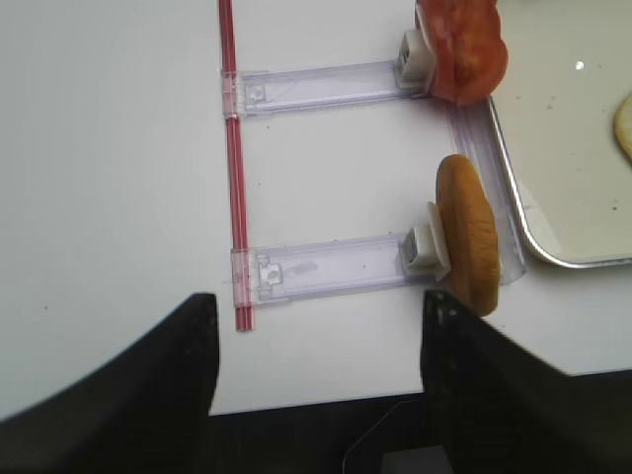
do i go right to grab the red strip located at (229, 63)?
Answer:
No
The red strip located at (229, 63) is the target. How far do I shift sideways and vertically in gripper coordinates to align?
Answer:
Left: 2.6 inches, then up: 1.6 inches
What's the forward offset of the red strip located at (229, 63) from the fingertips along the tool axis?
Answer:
11.5 inches
